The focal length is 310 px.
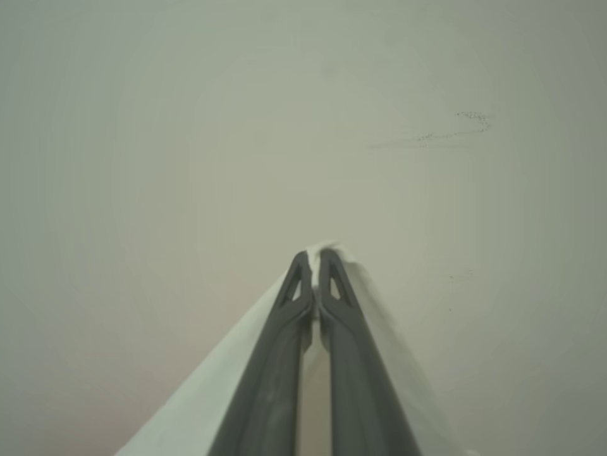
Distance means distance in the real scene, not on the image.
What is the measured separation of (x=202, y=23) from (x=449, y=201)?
0.31 metres

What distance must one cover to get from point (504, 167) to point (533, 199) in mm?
42

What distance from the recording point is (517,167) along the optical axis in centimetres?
28.5

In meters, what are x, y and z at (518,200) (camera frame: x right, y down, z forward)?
(0.210, -0.028, 0.286)

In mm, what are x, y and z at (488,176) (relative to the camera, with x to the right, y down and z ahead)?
(179, -51, 289)

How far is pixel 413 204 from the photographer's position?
306 mm

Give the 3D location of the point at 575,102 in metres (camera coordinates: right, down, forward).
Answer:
(0.250, -0.117, 0.266)

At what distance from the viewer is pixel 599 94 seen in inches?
10.25

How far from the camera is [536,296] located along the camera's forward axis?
31.5cm

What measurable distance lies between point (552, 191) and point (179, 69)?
0.39 m

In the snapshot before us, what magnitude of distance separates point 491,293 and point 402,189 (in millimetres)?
158

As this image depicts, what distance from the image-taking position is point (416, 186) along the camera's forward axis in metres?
0.30

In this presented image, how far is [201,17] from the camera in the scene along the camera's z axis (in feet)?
1.09

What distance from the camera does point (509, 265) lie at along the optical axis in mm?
305

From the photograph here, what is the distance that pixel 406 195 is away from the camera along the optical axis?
30.7cm

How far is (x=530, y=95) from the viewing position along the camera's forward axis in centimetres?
27.6
